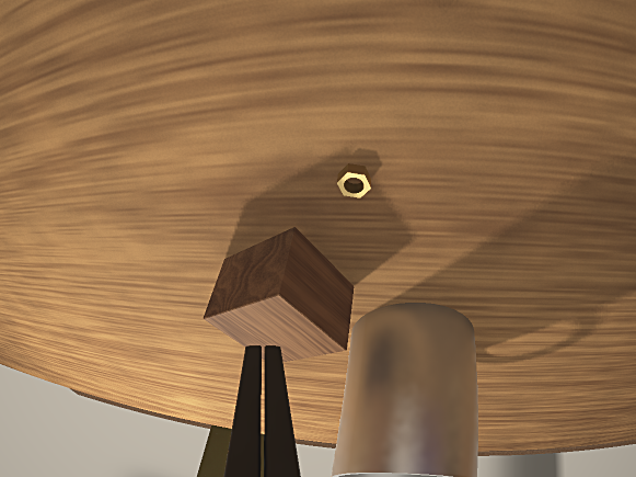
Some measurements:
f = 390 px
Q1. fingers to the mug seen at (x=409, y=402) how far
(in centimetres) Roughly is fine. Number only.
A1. 10

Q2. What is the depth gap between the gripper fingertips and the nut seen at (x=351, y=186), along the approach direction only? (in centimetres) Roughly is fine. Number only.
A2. 7

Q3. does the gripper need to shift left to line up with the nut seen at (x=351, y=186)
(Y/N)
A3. N

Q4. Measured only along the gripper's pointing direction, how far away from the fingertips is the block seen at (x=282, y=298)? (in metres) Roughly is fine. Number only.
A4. 0.04

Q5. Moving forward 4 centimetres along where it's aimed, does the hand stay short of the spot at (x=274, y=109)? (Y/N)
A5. Y

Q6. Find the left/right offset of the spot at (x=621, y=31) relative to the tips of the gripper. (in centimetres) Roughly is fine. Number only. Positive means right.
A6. 13

